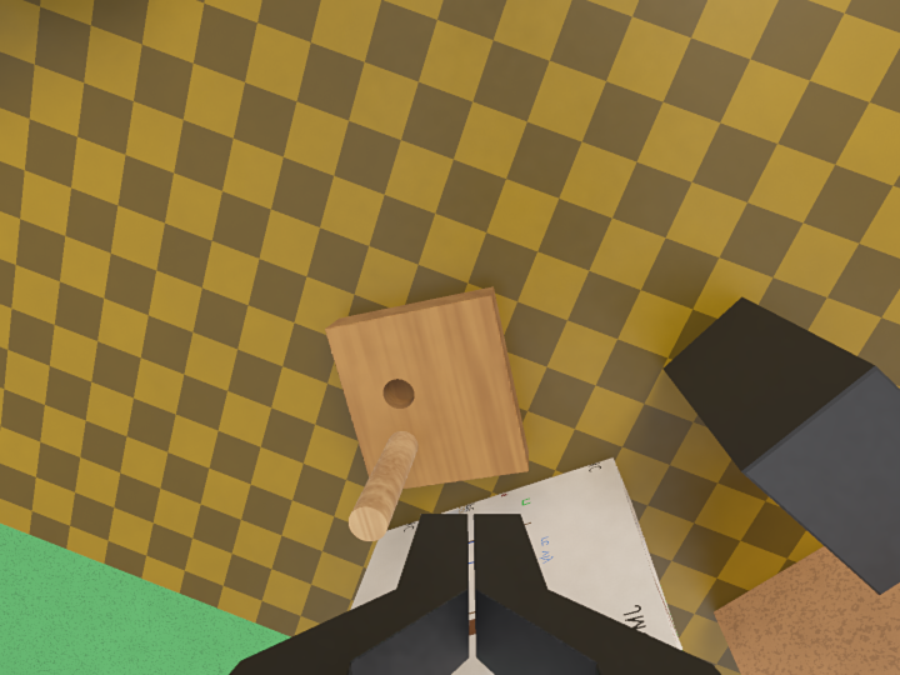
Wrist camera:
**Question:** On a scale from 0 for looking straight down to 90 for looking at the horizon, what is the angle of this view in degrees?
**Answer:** 18

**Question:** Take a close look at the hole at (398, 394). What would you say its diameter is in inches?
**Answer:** 0.6

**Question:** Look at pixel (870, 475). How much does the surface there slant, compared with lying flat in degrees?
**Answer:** 0

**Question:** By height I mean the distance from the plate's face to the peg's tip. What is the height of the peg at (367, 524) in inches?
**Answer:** 2.4

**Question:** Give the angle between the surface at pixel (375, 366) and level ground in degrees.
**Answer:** 0

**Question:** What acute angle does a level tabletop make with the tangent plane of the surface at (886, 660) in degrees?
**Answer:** 90

